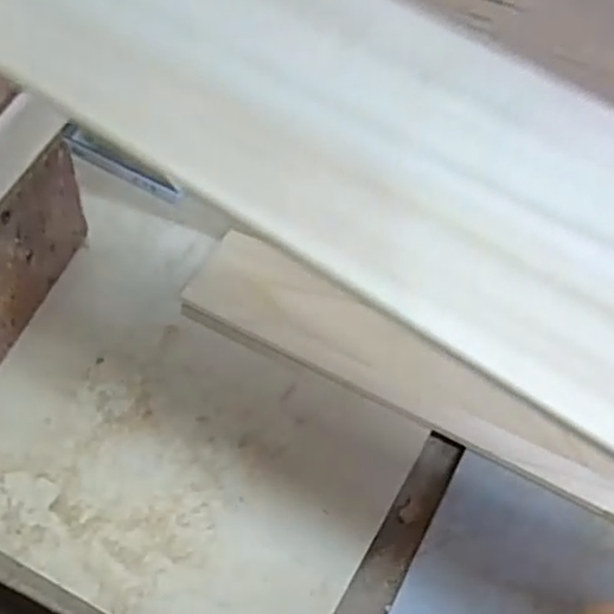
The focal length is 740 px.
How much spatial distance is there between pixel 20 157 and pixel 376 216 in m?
0.295

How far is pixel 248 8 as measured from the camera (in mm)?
279

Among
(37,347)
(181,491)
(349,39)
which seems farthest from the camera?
(37,347)

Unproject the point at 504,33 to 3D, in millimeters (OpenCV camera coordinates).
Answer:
(115, -155, 510)

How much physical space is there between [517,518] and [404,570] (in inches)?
3.16

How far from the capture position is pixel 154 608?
1.404ft

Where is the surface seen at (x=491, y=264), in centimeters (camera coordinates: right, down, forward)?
(5.3, -0.9, 23.1)

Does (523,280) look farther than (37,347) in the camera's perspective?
No

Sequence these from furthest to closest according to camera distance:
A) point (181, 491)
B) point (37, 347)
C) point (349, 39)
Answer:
point (37, 347), point (181, 491), point (349, 39)

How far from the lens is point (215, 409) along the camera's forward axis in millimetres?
514

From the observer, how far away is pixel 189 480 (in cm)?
48.1

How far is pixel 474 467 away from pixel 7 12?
37.6 cm

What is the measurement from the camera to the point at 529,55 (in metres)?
0.510

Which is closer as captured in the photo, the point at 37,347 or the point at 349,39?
the point at 349,39

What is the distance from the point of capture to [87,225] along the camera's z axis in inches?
23.51

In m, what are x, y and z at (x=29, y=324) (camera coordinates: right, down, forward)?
(-0.204, 0.015, 0.536)

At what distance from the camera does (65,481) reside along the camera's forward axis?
1.547 feet

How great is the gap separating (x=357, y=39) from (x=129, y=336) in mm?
331

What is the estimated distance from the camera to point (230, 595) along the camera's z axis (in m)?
0.436

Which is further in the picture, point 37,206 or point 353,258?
point 37,206

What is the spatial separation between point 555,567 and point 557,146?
1.005ft

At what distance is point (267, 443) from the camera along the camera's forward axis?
1.645 ft

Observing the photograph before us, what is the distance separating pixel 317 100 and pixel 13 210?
288 mm
